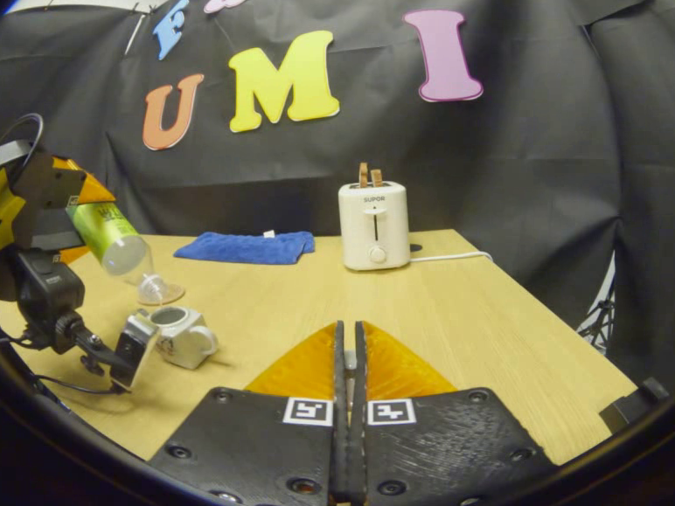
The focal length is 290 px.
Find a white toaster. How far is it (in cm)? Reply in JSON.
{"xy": [372, 205], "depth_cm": 50.5}
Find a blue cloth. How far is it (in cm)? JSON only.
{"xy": [244, 249], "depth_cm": 67.2}
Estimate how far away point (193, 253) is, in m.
0.654
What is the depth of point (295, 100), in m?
0.762
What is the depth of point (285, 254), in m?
0.641
